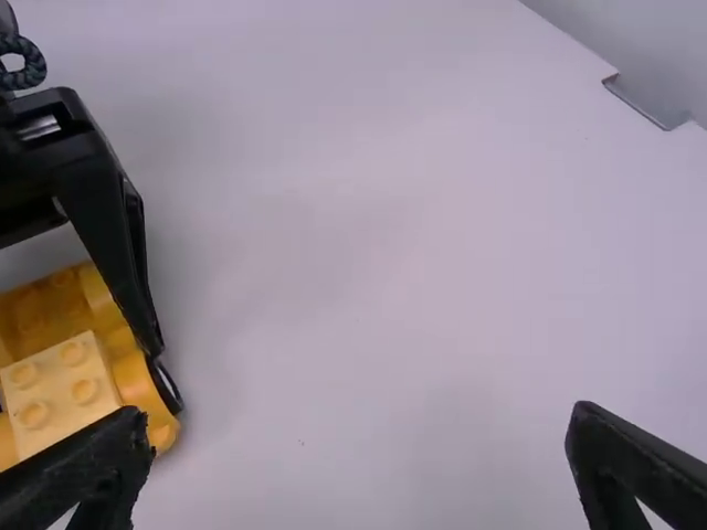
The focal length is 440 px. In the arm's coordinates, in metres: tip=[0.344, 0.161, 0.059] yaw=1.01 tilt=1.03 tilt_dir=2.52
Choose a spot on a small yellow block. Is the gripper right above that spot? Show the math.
Small yellow block: pixel (60, 389)
Where the gripper would land: (337, 485)
Error right in the image ≈ -0.099 m
Error up in the image ≈ 0.025 m
Image right, in the arm's axes = (cos(yaw), sin(yaw)) = (cos(1.01), sin(1.01)) = (0.532, 0.847)
Image up, in the arm's axes = (-sin(yaw), cos(yaw)) = (-0.847, 0.532)
Move = error right × image right + error up × image up = -0.099 × (0.532, 0.847) + 0.025 × (-0.847, 0.532) = (-0.074, -0.071) m
Goal = tip + move = (0.344, 0.161) + (-0.074, -0.071) = (0.270, 0.090) m
Length of the move = √((-0.074)² + (-0.071)²) = 0.103 m
Lined up (within 0.02 m)? 0.103 ≥ 0.02, so no
